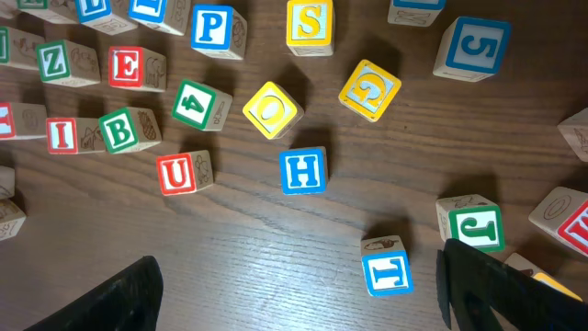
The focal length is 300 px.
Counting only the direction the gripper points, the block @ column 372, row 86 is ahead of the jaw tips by five inches.
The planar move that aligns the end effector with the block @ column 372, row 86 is two inches to the right and one inch up.
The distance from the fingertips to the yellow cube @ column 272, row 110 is five inches.
